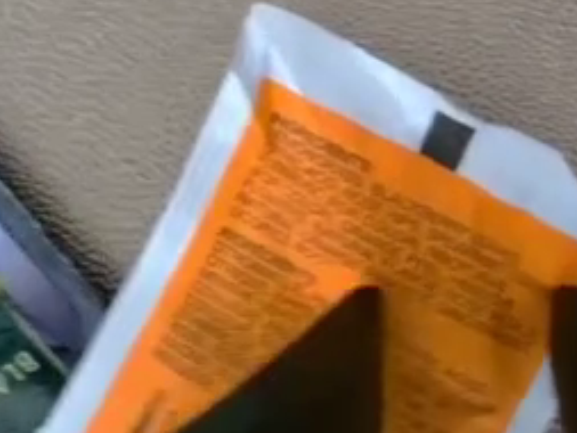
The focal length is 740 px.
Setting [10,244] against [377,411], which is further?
[10,244]

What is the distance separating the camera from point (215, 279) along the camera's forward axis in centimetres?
10.8

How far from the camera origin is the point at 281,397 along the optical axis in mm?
72

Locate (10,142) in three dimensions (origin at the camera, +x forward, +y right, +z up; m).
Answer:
(0.118, -0.041, 0.011)

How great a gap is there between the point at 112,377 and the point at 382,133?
53 mm

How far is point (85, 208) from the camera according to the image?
116mm

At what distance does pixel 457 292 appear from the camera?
4.02 inches

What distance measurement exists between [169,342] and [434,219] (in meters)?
0.042

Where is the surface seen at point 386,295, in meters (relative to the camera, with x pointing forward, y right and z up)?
(0.104, 0.014, -0.011)

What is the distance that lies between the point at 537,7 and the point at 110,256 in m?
0.072

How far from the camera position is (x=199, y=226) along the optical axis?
0.108 metres

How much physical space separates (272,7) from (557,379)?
0.211ft

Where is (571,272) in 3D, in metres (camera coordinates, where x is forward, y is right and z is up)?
(0.098, 0.039, -0.008)

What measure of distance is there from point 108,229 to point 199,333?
0.070ft

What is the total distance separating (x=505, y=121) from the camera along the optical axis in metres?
0.101

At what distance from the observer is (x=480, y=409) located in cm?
10.4

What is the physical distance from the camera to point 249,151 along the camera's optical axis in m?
0.106

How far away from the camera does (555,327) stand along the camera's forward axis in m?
0.095
